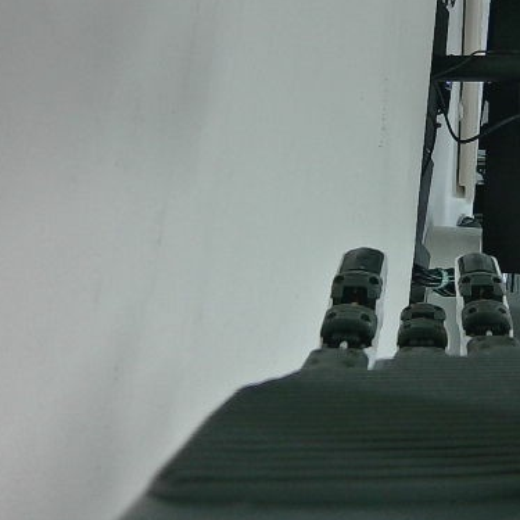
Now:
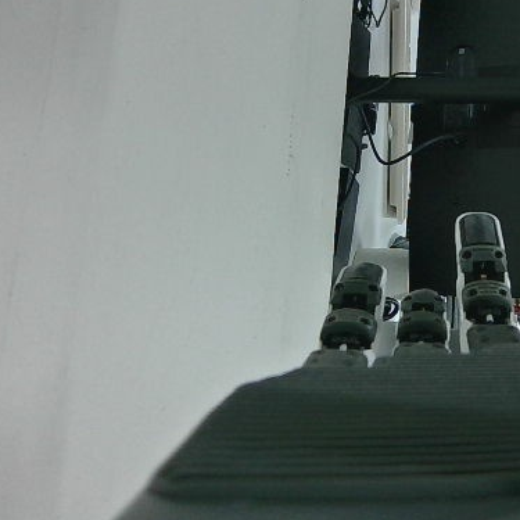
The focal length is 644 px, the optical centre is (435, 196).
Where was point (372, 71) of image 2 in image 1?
[449, 50]
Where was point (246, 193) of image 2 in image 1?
[346, 161]
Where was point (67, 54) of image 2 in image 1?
[208, 21]
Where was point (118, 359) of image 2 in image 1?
[242, 310]
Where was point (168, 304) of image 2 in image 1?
[282, 262]
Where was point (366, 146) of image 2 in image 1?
[440, 125]
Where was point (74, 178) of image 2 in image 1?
[211, 137]
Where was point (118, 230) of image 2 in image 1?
[244, 189]
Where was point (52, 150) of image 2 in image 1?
[195, 110]
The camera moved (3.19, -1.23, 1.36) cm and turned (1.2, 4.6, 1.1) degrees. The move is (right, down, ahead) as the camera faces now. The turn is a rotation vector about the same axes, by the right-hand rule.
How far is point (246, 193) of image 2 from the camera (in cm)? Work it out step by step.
Same point in image 1: (346, 161)
Lens distortion: small
Corrected for the turn = (346, 161) rotated by (-1.2, -4.6, -1.1) degrees = (292, 176)
Shift in x = 292 - 246 = 46 px
Pixels from centre = 292 - 435 = -143 px
Depth = (focal length × move right - pixels from centre × move ahead) / shift = (644 × 3.19 - (-143) × 1.36) / 46 = (2054.36 - (-194.48)) / 46 = 2248.84 / 46 = 48.9 cm
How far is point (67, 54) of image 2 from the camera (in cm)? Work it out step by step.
Same point in image 1: (208, 21)
Lens distortion: small
Corrected for the turn = (208, 21) rotated by (-1.2, -4.6, -1.1) degrees = (146, 35)
Shift in x = 146 - 67 = 79 px
Pixels from centre = 146 - 435 = -289 px
Depth = (focal length × move right - pixels from centre × move ahead) / shift = (644 × 3.19 - (-289) × 1.36) / 79 = (2054.36 - (-393.04)) / 79 = 2447.4 / 79 = 31.0 cm
